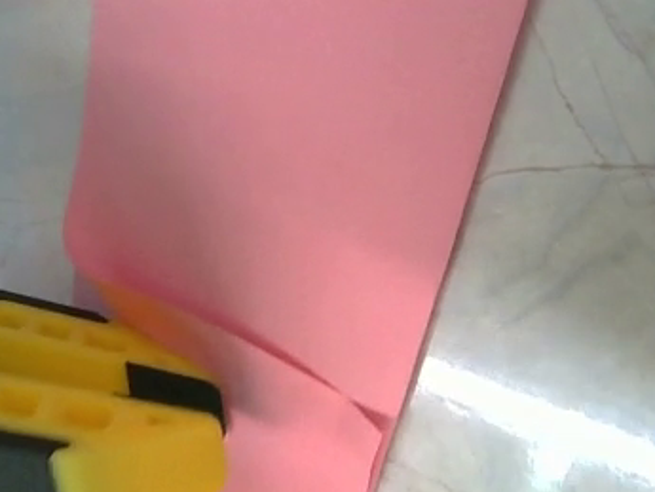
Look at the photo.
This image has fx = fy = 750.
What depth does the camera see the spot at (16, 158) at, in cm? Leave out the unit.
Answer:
19
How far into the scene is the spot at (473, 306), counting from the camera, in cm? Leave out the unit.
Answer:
12
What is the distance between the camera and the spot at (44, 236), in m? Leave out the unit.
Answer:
0.19
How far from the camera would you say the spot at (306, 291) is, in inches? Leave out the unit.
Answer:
6
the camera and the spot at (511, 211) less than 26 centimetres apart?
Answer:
Yes
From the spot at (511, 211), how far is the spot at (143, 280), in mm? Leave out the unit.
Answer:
91
